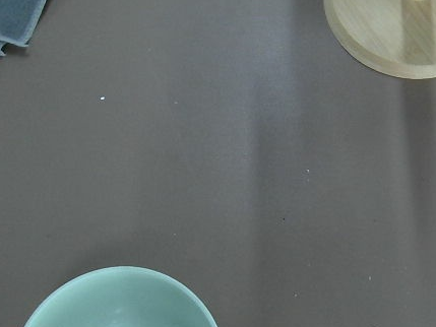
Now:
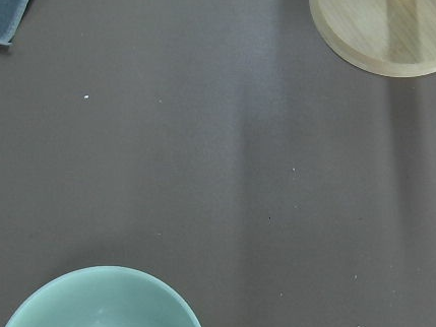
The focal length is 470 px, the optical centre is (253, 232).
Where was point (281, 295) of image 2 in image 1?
[295, 295]
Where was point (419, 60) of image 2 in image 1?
[434, 61]
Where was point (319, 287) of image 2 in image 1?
[333, 289]
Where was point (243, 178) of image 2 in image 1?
[257, 179]
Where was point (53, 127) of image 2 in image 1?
[70, 128]
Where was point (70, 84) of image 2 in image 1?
[86, 86]
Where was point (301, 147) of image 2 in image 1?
[315, 149]
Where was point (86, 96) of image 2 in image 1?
[102, 98]
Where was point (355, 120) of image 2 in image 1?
[369, 121]
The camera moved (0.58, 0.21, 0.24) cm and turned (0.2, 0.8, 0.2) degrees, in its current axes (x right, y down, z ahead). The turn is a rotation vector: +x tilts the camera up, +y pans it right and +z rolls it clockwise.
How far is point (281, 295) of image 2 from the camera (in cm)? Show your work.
Same point in image 1: (295, 295)
Lens distortion: small
With the camera's turn undone = (295, 295) rotated by (-0.2, -0.8, -0.2) degrees = (289, 296)
Shift in x = 289 - 281 = 8 px, too small to triangulate
Estimated depth: about 35.0 cm
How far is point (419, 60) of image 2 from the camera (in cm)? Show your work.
Same point in image 1: (434, 61)
Lens distortion: small
With the camera's turn undone = (434, 61) rotated by (-0.2, -0.8, -0.2) degrees = (426, 63)
Shift in x = 426 - 419 = 7 px, too small to triangulate
Estimated depth: about 38.4 cm
